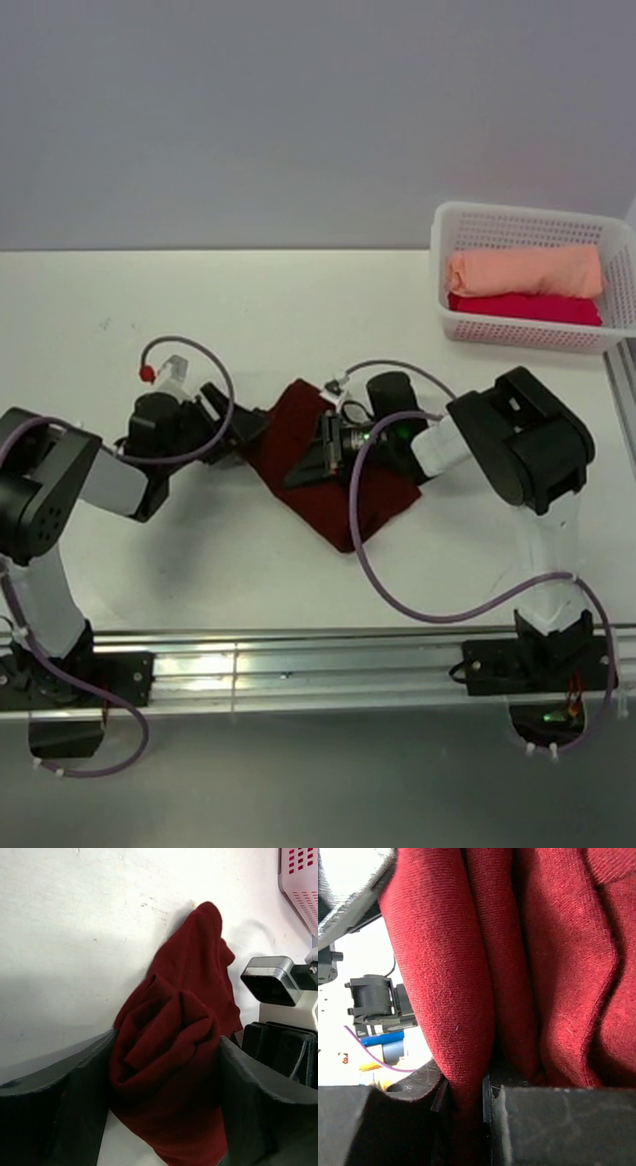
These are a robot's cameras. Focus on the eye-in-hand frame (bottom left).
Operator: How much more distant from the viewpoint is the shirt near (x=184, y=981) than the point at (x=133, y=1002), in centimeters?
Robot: 2.7 cm, approximately.
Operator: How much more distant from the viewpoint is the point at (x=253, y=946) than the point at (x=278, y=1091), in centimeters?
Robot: 24.8 cm, approximately.
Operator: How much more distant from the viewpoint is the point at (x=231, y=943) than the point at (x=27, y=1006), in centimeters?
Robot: 15.2 cm, approximately.
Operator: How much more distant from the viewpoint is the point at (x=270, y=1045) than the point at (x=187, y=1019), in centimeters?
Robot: 7.0 cm, approximately.
